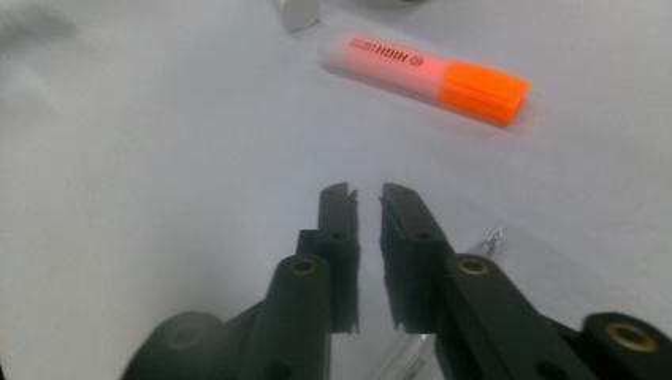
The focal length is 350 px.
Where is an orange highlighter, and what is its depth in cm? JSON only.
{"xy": [477, 89], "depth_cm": 17.4}
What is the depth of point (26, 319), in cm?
16.9
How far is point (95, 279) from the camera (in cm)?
17.3
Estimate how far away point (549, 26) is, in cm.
20.4
